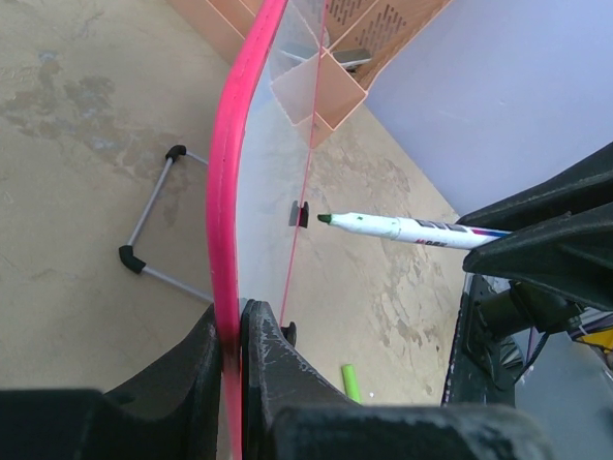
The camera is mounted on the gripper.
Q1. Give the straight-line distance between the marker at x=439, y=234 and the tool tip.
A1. about 94 mm

